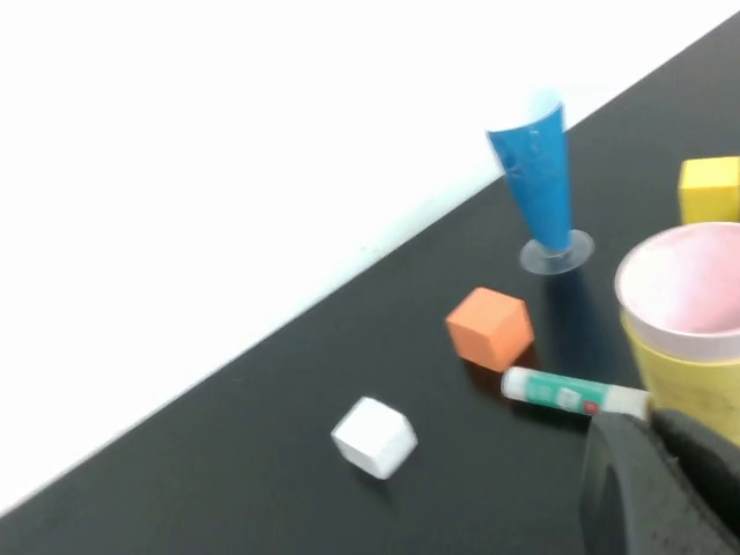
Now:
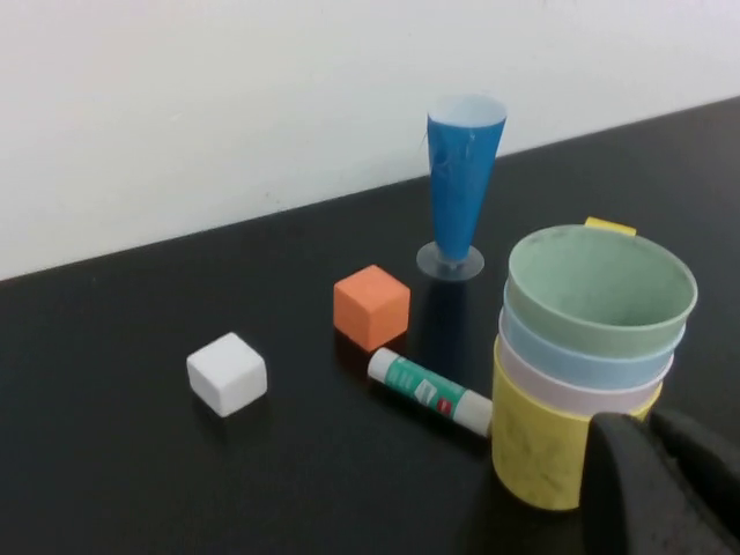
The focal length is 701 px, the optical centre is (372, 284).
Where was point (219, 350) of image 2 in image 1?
[360, 420]
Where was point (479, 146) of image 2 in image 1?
[544, 137]
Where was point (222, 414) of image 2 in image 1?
[382, 477]
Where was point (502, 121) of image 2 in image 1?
[558, 108]
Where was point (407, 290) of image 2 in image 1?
[520, 302]
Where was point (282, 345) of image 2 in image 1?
[417, 389]
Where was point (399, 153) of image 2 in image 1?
[474, 162]
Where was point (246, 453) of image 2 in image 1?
[413, 508]
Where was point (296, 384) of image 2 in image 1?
[440, 425]
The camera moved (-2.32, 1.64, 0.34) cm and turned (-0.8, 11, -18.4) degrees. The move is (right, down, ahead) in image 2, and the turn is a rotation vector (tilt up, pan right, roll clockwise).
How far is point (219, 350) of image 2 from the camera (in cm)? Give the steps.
In image 1: (360, 420)
Lens distortion: small
Without the rotation = (360, 420) rotated by (0.8, -11, 18.4) degrees = (183, 381)
Disparity in x = 183 - 219 = -36 px
Pixels from centre = 183 - 372 = -189 px
Depth = (focal length * move right - pixels from centre * move ahead) / disparity = (701 * (-2.32) - (-189) * 0.34) / (-36) = (-1626.32 - (-64.26)) / (-36) = -1562.06 / (-36) = 43.4 cm
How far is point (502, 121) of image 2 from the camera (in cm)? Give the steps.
In image 1: (558, 108)
Lens distortion: small
Without the rotation = (558, 108) rotated by (0.8, -11, 18.4) degrees = (467, 149)
Disparity in x = 467 - 502 = -35 px
Pixels from centre = 467 - 372 = 95 px
Depth = (focal length * move right - pixels from centre * move ahead) / disparity = (701 * (-2.32) - 95 * 0.34) / (-35) = (-1626.32 - 32.3) / (-35) = -1658.62 / (-35) = 47.4 cm
